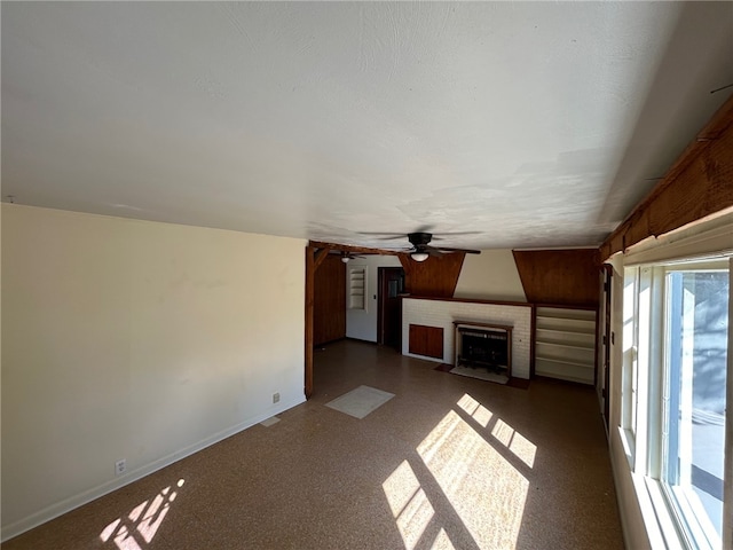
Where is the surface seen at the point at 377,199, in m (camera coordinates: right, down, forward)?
(0.06, -0.42, 1.70)

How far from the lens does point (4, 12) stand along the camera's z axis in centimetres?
47

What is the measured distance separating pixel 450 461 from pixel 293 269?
281 centimetres

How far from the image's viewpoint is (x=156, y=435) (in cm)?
275

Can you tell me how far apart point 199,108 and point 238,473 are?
120 inches

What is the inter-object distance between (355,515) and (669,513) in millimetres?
1892

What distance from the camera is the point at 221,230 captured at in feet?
10.4

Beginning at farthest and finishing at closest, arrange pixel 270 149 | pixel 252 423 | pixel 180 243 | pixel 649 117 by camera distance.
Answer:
pixel 252 423 > pixel 180 243 > pixel 270 149 > pixel 649 117

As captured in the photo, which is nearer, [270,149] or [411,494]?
[270,149]

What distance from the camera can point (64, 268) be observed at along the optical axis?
2.22m

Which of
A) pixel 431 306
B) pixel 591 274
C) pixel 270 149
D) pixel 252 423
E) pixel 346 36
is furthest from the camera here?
pixel 431 306

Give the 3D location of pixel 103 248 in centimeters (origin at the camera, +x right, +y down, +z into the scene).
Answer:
(-211, -22, 241)

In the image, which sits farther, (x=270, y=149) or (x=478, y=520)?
(x=478, y=520)

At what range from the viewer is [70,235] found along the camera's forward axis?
7.36 ft

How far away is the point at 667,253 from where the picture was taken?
1.38m

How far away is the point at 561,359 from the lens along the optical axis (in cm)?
506

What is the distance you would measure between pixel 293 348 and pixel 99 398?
2007mm

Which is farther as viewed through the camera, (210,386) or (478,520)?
(210,386)

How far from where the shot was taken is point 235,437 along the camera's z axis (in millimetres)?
3295

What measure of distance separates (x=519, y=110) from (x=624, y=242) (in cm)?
192

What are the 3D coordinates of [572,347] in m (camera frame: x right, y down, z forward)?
(3.39, 1.20, 4.94)

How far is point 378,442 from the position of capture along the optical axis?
3199mm

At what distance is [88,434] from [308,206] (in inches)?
99.7
